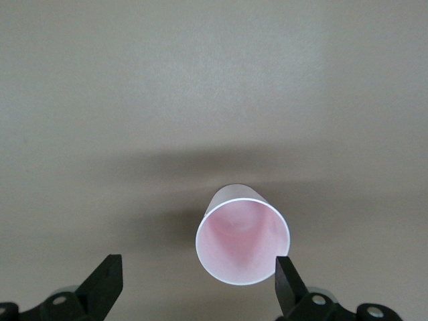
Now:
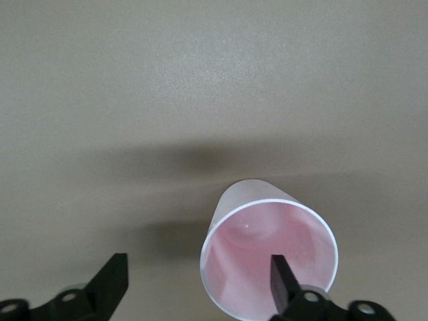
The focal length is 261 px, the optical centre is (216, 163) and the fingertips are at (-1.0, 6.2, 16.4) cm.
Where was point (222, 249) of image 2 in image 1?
[212, 235]
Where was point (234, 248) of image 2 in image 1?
[220, 234]
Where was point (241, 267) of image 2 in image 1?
[226, 249]
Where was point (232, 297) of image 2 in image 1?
[219, 268]
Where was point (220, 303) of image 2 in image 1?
[211, 271]
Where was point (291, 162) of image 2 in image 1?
[266, 168]
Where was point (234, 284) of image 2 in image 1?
[220, 260]
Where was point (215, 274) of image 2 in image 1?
[206, 250]
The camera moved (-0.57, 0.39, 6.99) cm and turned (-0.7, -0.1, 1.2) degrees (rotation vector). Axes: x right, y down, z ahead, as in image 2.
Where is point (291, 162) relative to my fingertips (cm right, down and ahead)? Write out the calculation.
In image 1: (266, 168)
Lens distortion: small
With the camera's turn undone = (266, 168) rotated by (0.7, 0.1, -1.2) degrees = (267, 164)
Disparity in x = 267 - 291 = -24 px
Pixels from centre = 267 - 216 = 51 px
Depth = (focal length · move right - pixels from centre · move ahead) / disparity = (261 · (-0.57) - 51 · 6.99) / (-24) = (-148.77 - 356.49) / (-24) = -505.26 / (-24) = 21.1 cm
Right of the camera = (x - centre x) · depth / focal length = (291 - 216) · 21.1 / 261 = 6.1 cm
Down from the camera = (y - centre y) · depth / focal length = (162 - 163) · 21.1 / 261 = -0.1 cm
Offset = (right, down, depth) - fingertips = (6.1, -0.1, 21.1) - (-1.0, 6.2, 16.4) = (7.1, -6.3, 4.7) cm
Between the fingers? no
